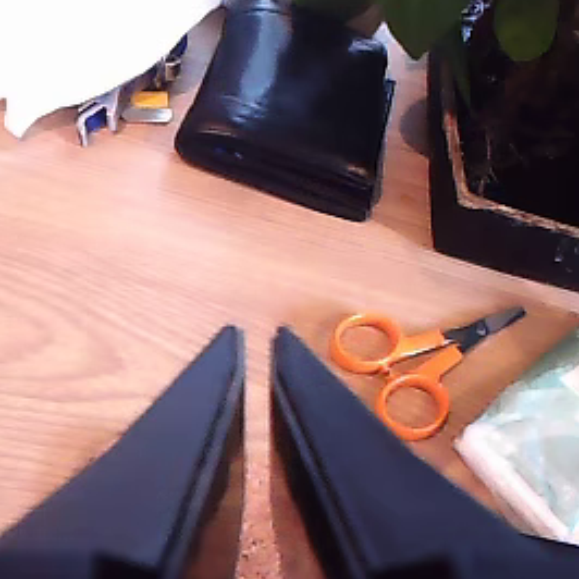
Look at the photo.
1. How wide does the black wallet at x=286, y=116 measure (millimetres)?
88 millimetres.
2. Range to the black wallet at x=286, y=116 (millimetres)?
454 millimetres.
